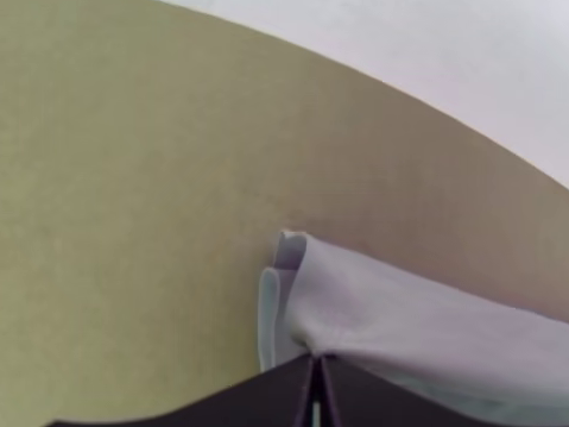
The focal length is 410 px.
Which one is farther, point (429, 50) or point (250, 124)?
point (429, 50)

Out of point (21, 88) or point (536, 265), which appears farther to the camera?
point (536, 265)

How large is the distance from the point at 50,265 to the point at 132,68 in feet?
0.434

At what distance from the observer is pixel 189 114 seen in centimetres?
23.4

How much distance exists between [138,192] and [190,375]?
0.311 feet

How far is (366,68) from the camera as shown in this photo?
12.89 inches

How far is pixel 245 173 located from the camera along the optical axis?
9.05 inches

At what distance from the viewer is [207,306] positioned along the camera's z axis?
0.624 feet

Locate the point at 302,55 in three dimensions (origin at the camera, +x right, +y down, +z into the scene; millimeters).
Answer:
(12, -119, 292)

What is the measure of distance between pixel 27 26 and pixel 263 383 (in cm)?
28.4

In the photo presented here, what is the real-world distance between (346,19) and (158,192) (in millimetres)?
199

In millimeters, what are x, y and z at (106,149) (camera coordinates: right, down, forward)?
(-97, -36, 207)

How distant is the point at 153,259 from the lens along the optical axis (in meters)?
0.191

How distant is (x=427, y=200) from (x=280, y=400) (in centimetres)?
23.0

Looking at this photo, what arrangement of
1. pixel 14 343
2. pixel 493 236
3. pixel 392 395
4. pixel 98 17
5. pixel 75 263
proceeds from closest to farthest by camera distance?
1. pixel 392 395
2. pixel 14 343
3. pixel 75 263
4. pixel 98 17
5. pixel 493 236

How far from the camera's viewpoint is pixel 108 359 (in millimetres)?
163

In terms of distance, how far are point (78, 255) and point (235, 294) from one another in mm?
80

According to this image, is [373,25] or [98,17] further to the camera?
[373,25]

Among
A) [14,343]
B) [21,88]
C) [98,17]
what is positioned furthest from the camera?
[98,17]

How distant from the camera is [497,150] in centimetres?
33.3

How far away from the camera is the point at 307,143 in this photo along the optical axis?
0.255 meters

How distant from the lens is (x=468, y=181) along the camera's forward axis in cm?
29.7

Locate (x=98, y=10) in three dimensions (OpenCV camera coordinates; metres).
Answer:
(-0.136, -0.149, 0.249)
